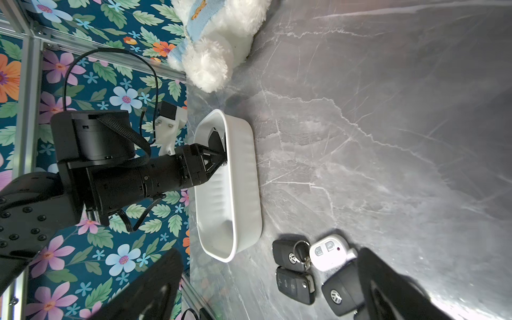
Would the white plush bear at (x=223, y=23) have to shift left in the image to move horizontally toward the black flip key at (x=342, y=290)?
1. no
2. yes
1
Treated as a south-up map, would the white plush bear at (x=223, y=23) lie to the north of the black car key at (x=296, y=284)?
1. no
2. yes
1
To separate the white plush bear at (x=223, y=23) from the gripper, is it good advice to move the white plush bear at (x=223, y=23) toward the camera image's left?
1. no
2. yes
2
In a NumPy image array indexed as img[row, col] with row 0 at the top, is the row index of the black flip key at (x=342, y=290) smaller than that of the white plush bear at (x=223, y=23)?
1. no
2. yes
1
